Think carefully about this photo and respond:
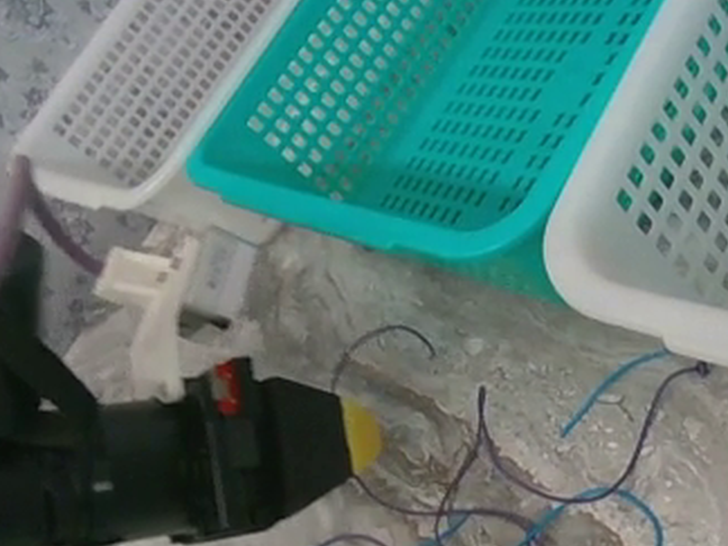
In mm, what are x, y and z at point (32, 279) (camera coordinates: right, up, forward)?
(-110, -3, 297)

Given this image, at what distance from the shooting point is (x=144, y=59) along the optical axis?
0.735 meters

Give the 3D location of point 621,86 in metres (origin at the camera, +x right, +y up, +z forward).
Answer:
(0.096, 0.069, 0.327)

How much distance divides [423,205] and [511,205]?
0.063 meters

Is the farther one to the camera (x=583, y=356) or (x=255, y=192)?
(x=255, y=192)

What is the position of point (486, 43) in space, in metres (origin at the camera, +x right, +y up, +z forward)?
(0.080, 0.148, 0.581)

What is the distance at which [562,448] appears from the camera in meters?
0.381

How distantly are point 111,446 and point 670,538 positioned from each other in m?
0.215

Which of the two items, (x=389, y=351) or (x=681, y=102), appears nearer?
(x=681, y=102)

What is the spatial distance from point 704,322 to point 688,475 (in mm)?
114

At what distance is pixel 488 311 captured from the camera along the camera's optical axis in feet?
1.488

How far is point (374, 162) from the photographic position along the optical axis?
1.854ft

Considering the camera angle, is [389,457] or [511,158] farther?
[511,158]

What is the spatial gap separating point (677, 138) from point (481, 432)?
0.534ft

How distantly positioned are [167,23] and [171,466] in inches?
19.88

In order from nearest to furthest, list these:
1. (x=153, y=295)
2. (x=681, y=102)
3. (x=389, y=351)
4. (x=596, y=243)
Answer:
(x=596, y=243), (x=681, y=102), (x=153, y=295), (x=389, y=351)

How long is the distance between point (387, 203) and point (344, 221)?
0.162 m

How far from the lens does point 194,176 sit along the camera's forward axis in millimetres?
492

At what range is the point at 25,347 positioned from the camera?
0.292 m

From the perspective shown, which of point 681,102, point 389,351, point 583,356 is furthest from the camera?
point 389,351

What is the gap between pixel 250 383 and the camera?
0.342m

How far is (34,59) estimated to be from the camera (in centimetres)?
70.4

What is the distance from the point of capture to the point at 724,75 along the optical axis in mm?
346
